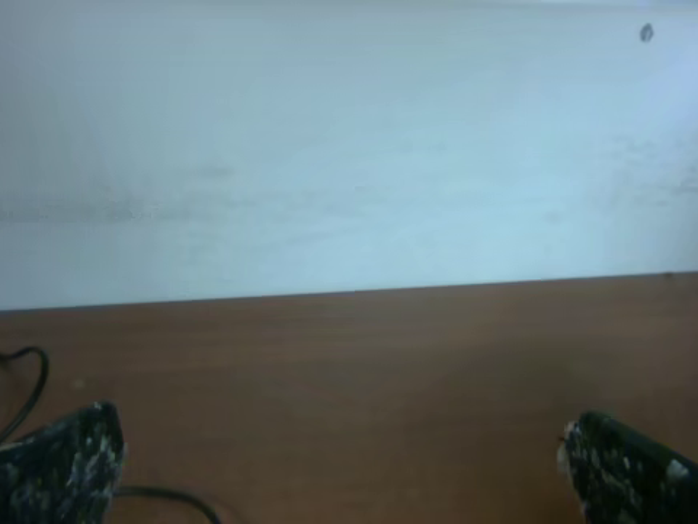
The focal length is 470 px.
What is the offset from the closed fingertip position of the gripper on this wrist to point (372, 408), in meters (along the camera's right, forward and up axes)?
(0.022, 0.348, -0.103)

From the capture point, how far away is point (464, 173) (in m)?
0.614

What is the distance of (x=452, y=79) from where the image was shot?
22.20 inches

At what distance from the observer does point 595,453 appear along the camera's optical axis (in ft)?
0.288

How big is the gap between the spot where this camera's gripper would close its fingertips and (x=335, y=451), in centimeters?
32.6

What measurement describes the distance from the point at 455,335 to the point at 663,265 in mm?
401

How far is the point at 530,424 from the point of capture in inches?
16.71

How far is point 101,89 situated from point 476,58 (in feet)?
1.410

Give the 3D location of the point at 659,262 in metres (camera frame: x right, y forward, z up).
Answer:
(0.477, 0.713, -0.001)

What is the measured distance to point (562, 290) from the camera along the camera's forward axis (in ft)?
2.174

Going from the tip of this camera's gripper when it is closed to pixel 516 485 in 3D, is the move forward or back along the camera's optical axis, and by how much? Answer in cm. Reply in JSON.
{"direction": "forward", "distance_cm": 27.0}

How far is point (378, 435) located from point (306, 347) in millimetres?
154

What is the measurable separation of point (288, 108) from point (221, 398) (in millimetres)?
330

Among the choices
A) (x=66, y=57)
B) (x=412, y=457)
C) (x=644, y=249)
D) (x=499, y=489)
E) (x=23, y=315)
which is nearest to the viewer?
(x=499, y=489)

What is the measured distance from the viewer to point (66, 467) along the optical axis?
76mm

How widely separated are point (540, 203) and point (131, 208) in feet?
1.748

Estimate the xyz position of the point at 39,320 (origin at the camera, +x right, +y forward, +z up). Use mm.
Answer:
(-380, 581, -72)

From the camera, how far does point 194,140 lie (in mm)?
556

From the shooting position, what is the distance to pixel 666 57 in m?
0.585

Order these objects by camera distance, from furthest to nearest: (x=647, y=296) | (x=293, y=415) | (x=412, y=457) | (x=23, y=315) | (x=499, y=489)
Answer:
(x=647, y=296), (x=23, y=315), (x=293, y=415), (x=412, y=457), (x=499, y=489)

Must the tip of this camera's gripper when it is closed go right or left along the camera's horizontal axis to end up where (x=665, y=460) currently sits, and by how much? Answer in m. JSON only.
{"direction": "right", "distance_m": 0.048}

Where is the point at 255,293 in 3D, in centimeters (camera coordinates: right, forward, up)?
(-12.7, 64.3, -4.2)

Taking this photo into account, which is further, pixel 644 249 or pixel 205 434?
pixel 644 249

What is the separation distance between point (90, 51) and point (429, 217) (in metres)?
0.438

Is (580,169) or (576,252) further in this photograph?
(576,252)

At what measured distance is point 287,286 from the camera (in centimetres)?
64.6

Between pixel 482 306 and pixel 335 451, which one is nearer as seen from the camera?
pixel 335 451
